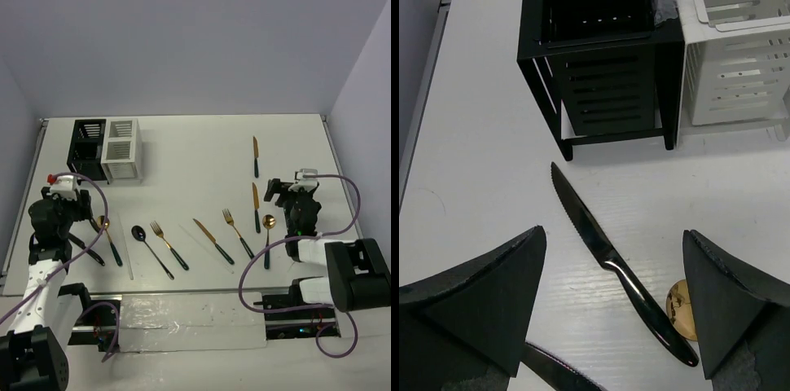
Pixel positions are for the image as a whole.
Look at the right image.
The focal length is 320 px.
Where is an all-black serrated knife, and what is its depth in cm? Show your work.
Pixel: (611, 259)
Opposite edges: (552, 180), (690, 366)
Size in pixels = sqrt((690 - 552)**2 + (366 - 180)**2) = 232 px
Actual size ~ 20.0 cm
Distance from the camera = focal length * actual size / size in pixels = 320 * 20.0 / 232 = 27.6 cm
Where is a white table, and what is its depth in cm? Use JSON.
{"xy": [472, 163], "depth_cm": 32.9}
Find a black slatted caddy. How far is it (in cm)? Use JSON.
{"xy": [603, 81], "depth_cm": 23.5}
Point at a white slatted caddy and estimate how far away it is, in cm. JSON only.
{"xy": [756, 66], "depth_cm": 22.9}
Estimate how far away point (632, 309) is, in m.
0.260
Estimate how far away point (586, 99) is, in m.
0.255
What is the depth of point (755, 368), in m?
0.070
